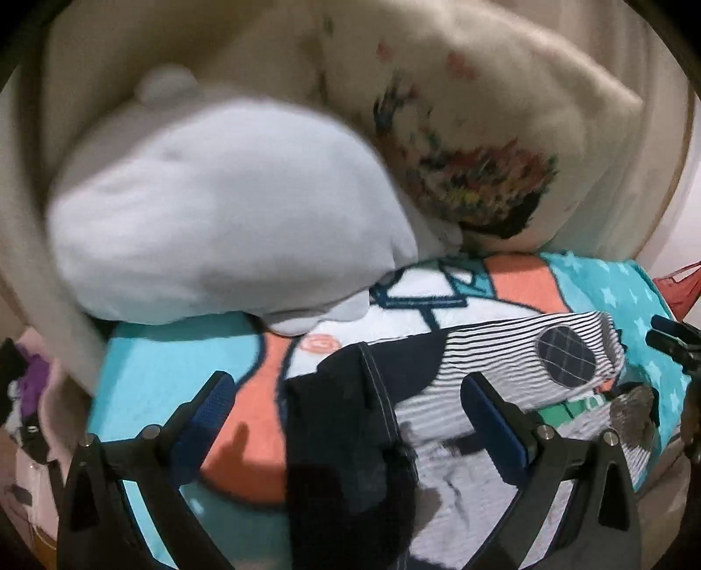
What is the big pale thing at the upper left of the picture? It's a plump, soft, light grey or white cushion that looks like a plush toy.
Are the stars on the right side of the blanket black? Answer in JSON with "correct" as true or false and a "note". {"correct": false, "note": "The stars there are pale, on a teal background."}
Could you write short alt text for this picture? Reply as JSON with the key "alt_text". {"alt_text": "Robot gripper fingers reaching toward a pile of clothes on a bright cartoon-print blanket, with cushions behind"}
For this image, determine the depth of the teal blanket located at [175, 364]. I need it in centimeters. 20.5 centimeters
